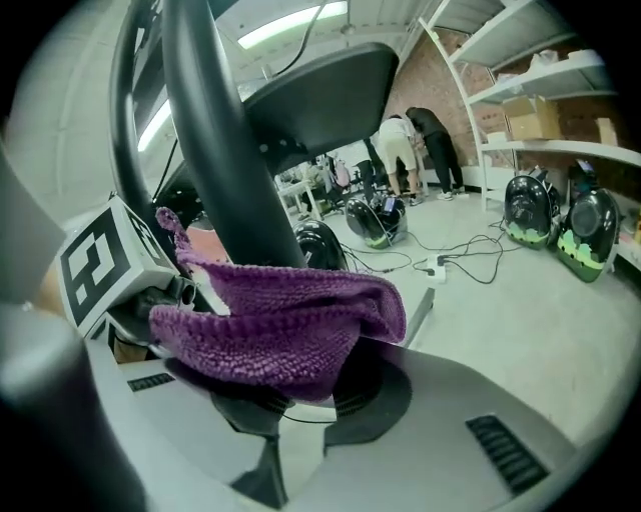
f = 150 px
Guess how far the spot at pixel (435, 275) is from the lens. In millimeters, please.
approximately 609 millimeters
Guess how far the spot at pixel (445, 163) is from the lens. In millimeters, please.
approximately 1310 millimeters
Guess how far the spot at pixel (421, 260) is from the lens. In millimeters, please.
approximately 764 millimeters
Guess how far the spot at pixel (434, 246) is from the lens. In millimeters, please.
approximately 821 millimeters
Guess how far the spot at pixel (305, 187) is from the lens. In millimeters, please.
approximately 2315 millimeters
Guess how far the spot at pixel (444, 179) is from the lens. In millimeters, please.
approximately 1413 millimeters
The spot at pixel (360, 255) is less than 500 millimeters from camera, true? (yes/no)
no
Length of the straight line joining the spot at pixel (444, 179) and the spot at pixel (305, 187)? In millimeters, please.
approximately 1956 millimeters
